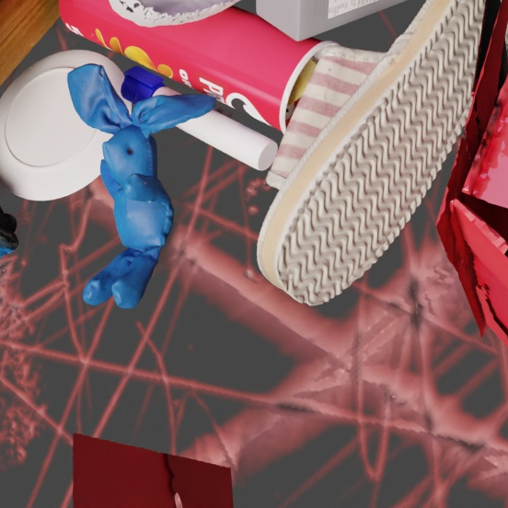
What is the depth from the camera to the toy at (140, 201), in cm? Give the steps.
Edges: (152, 97), (94, 306)
True span across the view ≈ 15.1 cm
Span in pixels = √((152 − 94)² + (306 − 97)²) = 217 px
Focal length ≈ 840 px
Distance = focal length × true span / span in pixels = 840 × 15.1 / 217 = 58.5 cm
